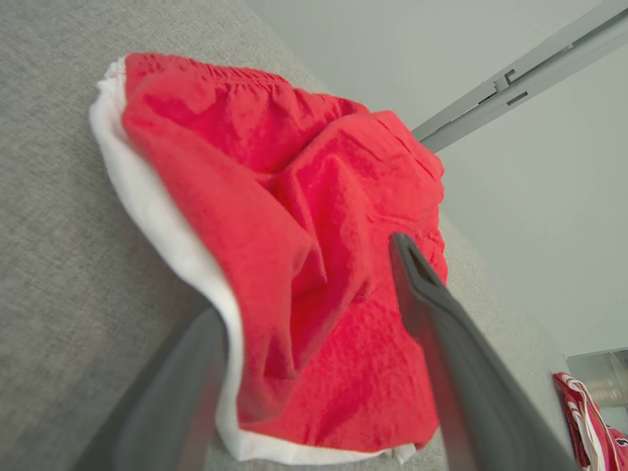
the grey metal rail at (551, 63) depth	491mm
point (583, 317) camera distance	869mm
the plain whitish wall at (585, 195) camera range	629mm
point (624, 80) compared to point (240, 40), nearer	point (240, 40)
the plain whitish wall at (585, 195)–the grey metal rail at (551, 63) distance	296mm
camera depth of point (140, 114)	98mm
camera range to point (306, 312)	118mm
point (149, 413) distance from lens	55mm
